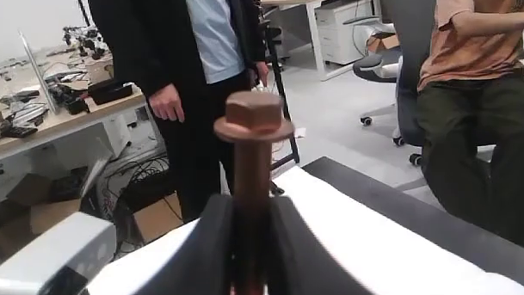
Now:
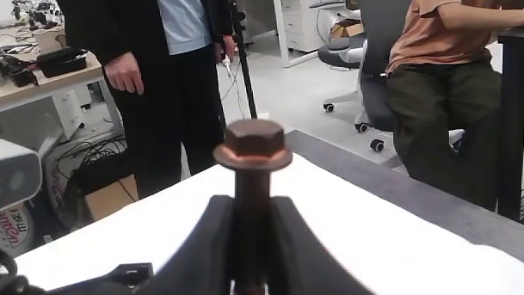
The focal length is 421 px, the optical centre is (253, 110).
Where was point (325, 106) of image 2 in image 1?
[362, 119]
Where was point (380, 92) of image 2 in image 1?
[411, 107]
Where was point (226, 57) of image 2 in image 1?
[260, 81]
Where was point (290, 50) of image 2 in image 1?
[327, 63]
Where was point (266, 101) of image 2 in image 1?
[302, 116]
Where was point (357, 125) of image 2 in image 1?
[395, 139]
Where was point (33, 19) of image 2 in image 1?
[83, 45]
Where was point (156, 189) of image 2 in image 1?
[197, 208]
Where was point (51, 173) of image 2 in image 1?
[102, 192]
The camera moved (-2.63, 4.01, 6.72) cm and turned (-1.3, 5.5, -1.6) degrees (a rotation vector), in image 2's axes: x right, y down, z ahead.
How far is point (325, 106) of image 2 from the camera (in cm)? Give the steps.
Same point in image 1: (362, 119)
Lens distortion: small
With the camera's turn undone = (362, 119) rotated by (1.3, -5.5, 1.6) degrees = (320, 112)
Parallax in y = 112 - 106 = 6 px, too small to triangulate
Estimated depth: about 256.6 cm
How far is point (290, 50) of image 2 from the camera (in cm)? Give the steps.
Same point in image 1: (327, 63)
Lens distortion: small
With the camera's turn undone = (327, 63) rotated by (1.3, -5.5, 1.6) degrees = (287, 55)
Parallax in y = 55 - 50 = 5 px, too small to triangulate
Estimated depth: about 369.0 cm
